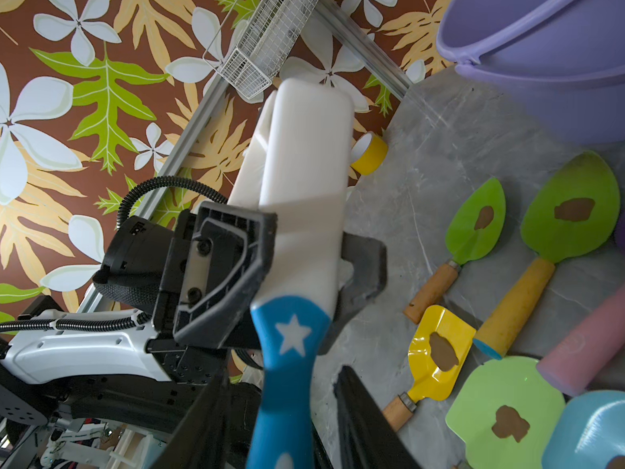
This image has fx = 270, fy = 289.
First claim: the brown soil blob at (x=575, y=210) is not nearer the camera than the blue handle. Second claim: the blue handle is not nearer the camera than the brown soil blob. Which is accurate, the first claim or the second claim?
the first claim
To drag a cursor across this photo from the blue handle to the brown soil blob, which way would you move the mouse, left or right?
right
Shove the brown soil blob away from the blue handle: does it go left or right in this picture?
right
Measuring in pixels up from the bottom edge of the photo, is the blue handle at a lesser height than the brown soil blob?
yes
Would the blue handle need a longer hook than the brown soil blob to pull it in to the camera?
no
